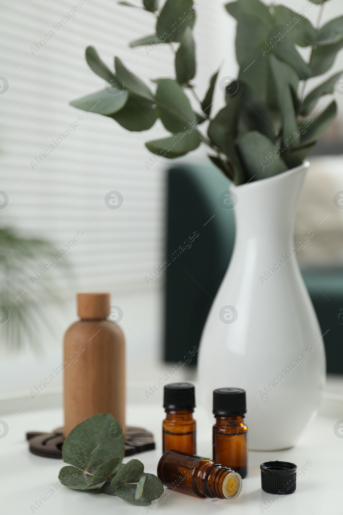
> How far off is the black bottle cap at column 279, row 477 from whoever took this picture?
55.0 cm.
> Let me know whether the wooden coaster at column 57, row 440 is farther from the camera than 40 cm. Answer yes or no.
Yes.
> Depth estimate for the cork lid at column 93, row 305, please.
64.5 cm.
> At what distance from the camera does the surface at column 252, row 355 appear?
62.8 cm.
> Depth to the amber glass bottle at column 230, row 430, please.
57.7 cm.
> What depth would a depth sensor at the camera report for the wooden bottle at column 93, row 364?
63.2 cm.
